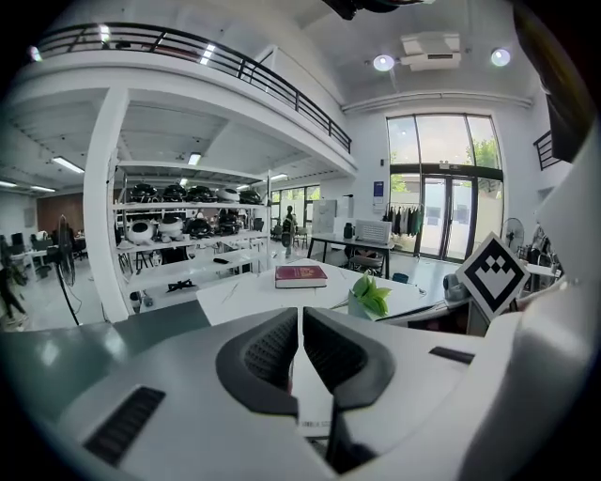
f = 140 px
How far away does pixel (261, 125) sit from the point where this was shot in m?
The camera sees pixel (261, 125) at a depth of 1.77 meters.

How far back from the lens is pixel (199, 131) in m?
Pixel (199, 131) lies at roughly 1.92 meters from the camera.

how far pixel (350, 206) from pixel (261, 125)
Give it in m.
The distance separating pixel (350, 206) and pixel (261, 125) is roughly 3.52 meters.

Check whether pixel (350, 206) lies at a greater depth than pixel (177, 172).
yep

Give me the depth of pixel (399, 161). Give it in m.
In this image, the depth of pixel (399, 161) is roughly 3.58 meters.

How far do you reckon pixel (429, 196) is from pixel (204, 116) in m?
Taking depth into account, pixel (429, 196) and pixel (204, 116) are 5.65 meters apart.

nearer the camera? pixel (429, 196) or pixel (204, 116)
When pixel (429, 196) and pixel (204, 116) are compared by distance to the camera, the closer is pixel (204, 116).

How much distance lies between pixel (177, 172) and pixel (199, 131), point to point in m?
Taking depth into account, pixel (177, 172) and pixel (199, 131) are 1.28 meters apart.

